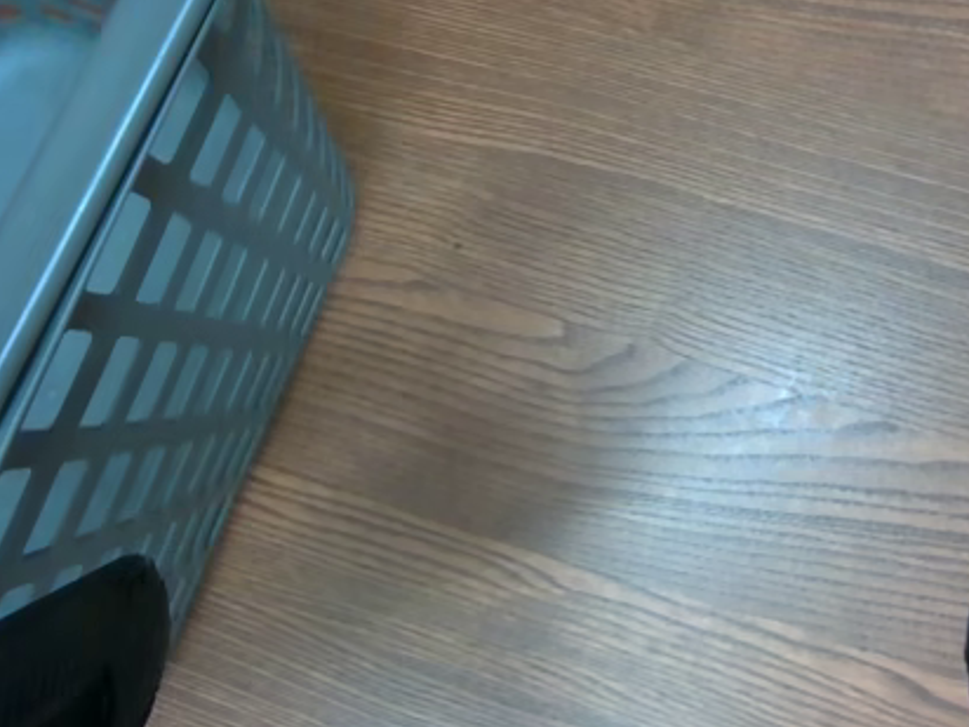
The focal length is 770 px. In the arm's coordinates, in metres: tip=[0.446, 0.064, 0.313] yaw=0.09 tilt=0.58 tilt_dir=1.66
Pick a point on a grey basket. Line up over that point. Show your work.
Grey basket: pixel (78, 198)
Spot straight below the gripper: (551, 465)
Gap right in the picture: about -0.095 m
Gap up in the picture: about 0.066 m
Picture right, in the arm's axes = (cos(yaw), sin(yaw)) = (cos(0.09), sin(0.09)) = (0.996, 0.090)
Picture up, in the arm's axes = (-sin(yaw), cos(yaw)) = (-0.090, 0.996)
Move = gap right * picture right + gap up * picture up = -0.095 * (0.996, 0.090) + 0.066 * (-0.090, 0.996) = (-0.101, 0.057) m
Goal = tip + move = (0.446, 0.064) + (-0.101, 0.057) = (0.345, 0.121) m
Length of the move = sqrt((-0.101)^2 + 0.057^2) = 0.116 m
Lined up already (within 0.02 m)? 0.116 >= 0.02, so no
